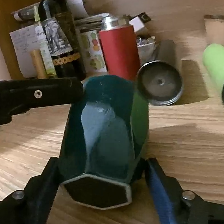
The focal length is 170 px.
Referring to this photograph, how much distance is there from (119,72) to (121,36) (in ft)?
0.20

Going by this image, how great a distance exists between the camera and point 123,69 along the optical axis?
29.1cm

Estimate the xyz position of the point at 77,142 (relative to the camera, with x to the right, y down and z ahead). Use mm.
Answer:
(-20, 18, 99)

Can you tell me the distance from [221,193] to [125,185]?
80mm

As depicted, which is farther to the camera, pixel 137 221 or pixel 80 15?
pixel 80 15

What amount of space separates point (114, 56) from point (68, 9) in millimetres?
181

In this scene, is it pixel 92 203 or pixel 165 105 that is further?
pixel 165 105

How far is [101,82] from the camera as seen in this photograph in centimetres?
12.5

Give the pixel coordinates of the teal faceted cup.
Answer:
(105, 133)

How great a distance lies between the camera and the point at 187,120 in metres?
0.19

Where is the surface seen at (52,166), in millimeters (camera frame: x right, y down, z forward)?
(-36, 34, 99)

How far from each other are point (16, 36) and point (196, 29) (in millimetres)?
494

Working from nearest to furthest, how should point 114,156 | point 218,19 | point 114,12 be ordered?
point 114,156 → point 218,19 → point 114,12

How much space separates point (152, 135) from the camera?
0.602 ft

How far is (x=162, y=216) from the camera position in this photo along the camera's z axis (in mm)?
73

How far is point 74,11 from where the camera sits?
1.220 feet

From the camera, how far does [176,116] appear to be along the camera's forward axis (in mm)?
205

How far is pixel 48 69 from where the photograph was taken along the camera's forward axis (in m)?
0.43
